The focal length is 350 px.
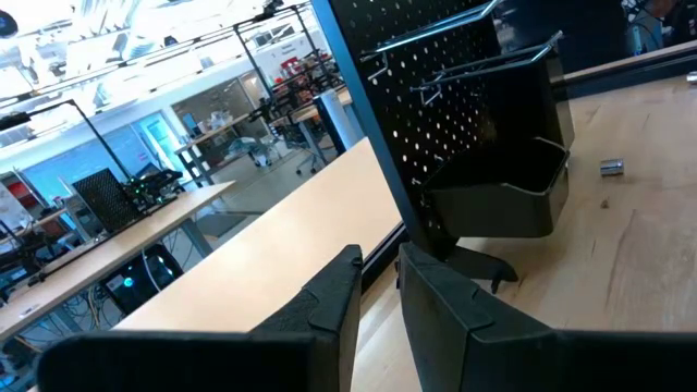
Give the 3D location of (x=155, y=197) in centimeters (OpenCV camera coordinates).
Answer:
(-161.2, -1.2, 289.1)

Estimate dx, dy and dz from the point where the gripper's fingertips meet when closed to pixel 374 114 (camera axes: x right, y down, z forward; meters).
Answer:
(0.009, -0.089, 0.185)

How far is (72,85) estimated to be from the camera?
157.96 inches

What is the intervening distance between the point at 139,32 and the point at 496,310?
17.413 feet

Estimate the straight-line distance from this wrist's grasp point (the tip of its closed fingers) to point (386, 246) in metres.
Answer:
0.353

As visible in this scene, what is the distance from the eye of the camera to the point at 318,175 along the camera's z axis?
100.2 centimetres

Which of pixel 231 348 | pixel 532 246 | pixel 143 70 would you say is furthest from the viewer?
pixel 143 70

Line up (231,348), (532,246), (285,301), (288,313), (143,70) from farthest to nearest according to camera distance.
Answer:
1. (143,70)
2. (285,301)
3. (532,246)
4. (288,313)
5. (231,348)

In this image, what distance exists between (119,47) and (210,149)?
1.574 metres

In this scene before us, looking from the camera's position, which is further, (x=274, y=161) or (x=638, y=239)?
(x=274, y=161)

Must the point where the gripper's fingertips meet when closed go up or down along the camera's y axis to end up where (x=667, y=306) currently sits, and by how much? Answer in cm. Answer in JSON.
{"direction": "down", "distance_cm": 5.5}

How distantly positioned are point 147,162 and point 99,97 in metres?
0.922

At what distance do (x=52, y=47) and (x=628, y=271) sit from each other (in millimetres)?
5383

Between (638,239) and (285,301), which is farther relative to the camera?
(285,301)

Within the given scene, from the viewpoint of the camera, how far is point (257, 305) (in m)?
0.500

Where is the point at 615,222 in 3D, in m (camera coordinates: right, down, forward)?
(0.252, 0.022, 0.331)

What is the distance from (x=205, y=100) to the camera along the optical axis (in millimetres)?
4770

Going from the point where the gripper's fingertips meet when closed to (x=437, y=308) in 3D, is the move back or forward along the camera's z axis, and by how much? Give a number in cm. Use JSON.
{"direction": "back", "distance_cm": 3.8}

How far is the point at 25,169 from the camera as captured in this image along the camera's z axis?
3737 millimetres

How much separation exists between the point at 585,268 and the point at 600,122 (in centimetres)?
32.9

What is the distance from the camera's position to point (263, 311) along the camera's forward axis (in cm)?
47.8

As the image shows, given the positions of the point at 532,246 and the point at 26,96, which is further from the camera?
the point at 26,96

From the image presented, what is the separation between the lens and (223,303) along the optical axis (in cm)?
55.7

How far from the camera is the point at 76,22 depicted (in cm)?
388.7

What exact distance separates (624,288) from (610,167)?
0.184 metres

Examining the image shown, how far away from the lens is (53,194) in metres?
3.851

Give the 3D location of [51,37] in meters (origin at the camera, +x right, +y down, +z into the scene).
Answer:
(-3.329, -1.799, 3.887)
